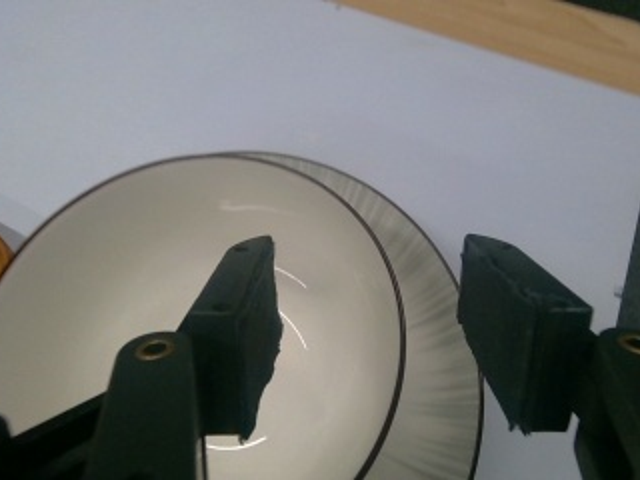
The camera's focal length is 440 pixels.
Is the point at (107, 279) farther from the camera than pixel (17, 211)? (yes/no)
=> No.
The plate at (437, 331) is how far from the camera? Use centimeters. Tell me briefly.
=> 15.6 cm, roughly.
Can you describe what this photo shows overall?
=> A round, shallow cream dish with a dark rim sits on top of another round dish with a streaked pattern, on a pale surface. Two dark gripper fingers reach in from the bottom of the view, and a strip of light wood runs across the top right. A bit of something orange shows at the left edge.
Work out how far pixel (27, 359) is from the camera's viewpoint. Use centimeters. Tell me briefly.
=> Its depth is about 12.6 cm.
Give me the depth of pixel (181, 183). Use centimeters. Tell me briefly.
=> It's roughly 13.7 cm from the lens.
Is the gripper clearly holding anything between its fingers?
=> No, its fingers are open and it isn't clearly holding anything.
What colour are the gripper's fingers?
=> Dark green or black
